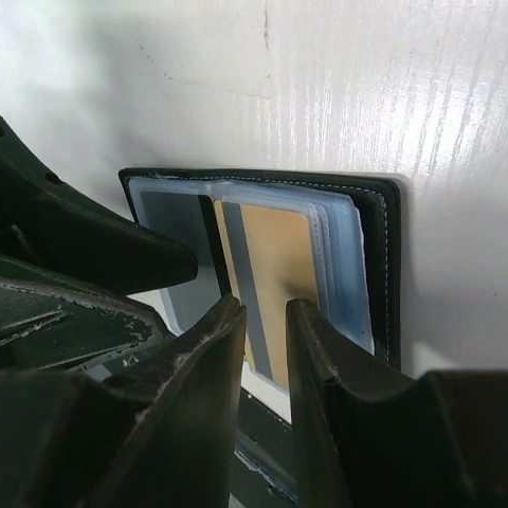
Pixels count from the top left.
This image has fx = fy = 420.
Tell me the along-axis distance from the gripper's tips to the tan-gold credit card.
0.023 m

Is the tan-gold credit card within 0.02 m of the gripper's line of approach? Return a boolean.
true

